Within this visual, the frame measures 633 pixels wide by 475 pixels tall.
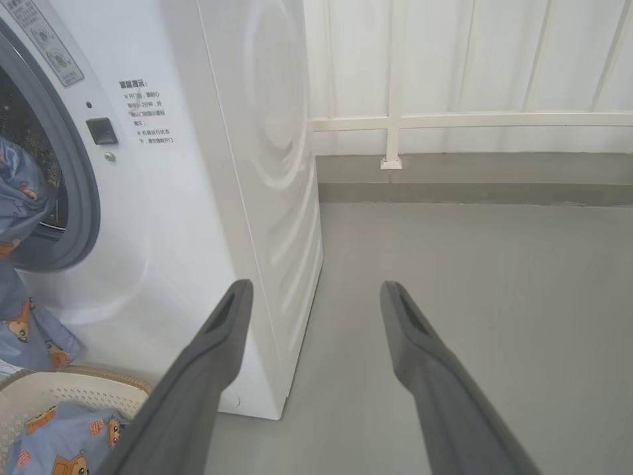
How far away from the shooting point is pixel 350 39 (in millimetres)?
1032

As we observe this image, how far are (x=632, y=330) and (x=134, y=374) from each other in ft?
2.93

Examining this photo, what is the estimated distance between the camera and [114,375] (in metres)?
0.45

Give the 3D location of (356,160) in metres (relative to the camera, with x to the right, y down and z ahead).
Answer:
(0.147, -0.290, 1.260)

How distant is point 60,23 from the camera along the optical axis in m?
0.24

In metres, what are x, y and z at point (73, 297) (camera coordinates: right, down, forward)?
(-0.331, 0.080, 0.420)

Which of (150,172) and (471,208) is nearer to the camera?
(150,172)

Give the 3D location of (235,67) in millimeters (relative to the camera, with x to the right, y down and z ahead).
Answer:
(-75, -155, 305)

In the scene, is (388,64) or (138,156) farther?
(388,64)

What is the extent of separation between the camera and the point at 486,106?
1071mm

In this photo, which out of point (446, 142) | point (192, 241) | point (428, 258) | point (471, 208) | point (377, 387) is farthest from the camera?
point (446, 142)

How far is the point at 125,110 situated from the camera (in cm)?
24.6

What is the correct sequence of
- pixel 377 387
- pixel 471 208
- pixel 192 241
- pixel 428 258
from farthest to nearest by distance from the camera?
pixel 471 208 → pixel 428 258 → pixel 377 387 → pixel 192 241

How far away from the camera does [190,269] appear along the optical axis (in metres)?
0.33

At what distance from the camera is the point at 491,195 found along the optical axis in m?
1.03

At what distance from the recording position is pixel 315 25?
1.02 m

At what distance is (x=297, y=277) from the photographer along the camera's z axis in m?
0.58

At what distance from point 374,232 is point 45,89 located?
81.0cm

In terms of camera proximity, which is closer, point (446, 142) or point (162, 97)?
point (162, 97)

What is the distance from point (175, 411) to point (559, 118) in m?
1.27

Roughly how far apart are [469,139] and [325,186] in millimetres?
570

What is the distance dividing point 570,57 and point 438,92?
36.1 cm

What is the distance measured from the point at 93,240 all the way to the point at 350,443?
45.2 cm
